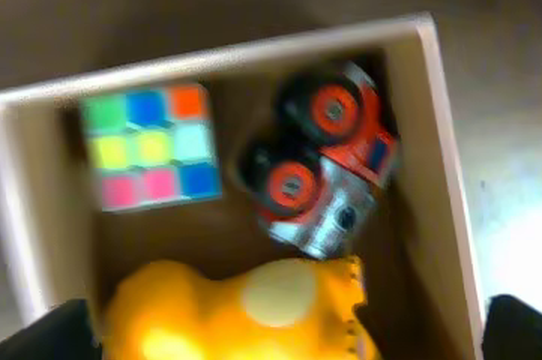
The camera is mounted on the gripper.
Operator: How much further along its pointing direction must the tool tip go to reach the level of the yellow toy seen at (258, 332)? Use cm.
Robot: roughly 10.0 centimetres
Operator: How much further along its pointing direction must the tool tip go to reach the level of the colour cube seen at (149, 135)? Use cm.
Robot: roughly 14.5 centimetres
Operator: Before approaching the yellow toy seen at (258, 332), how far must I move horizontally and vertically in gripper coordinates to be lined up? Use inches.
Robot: 0.7 inches left; 4.2 inches down
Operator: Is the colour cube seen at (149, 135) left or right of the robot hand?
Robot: left
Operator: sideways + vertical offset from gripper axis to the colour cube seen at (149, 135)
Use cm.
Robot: 7.1 centimetres left; 2.5 centimetres down
